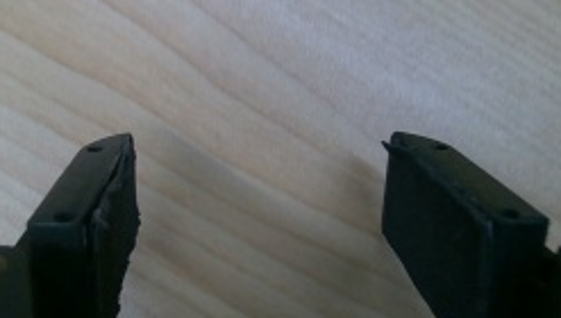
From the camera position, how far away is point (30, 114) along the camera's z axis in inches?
4.35

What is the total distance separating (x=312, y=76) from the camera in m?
0.117

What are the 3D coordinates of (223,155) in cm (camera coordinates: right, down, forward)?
(-1.3, -0.1, 11.4)

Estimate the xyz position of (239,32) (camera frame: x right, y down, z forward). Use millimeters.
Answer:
(-10, -30, 117)

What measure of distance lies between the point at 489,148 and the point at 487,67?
0.063 ft

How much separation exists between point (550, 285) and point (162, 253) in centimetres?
7.5

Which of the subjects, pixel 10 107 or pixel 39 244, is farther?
pixel 10 107

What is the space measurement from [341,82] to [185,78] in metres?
0.037

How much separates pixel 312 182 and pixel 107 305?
58 millimetres

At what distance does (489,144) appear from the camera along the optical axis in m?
0.120

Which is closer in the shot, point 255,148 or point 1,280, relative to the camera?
point 1,280

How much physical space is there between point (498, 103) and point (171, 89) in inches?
3.00

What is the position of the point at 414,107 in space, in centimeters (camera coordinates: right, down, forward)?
(3.1, -1.2, 11.9)

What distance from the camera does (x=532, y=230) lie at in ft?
0.226

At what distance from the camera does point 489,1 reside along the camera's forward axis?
122 mm

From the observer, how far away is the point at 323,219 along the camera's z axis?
115mm

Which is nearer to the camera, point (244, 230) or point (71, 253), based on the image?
point (71, 253)

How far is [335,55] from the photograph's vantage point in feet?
0.388

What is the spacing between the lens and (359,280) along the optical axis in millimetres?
115

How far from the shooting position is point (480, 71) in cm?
12.1
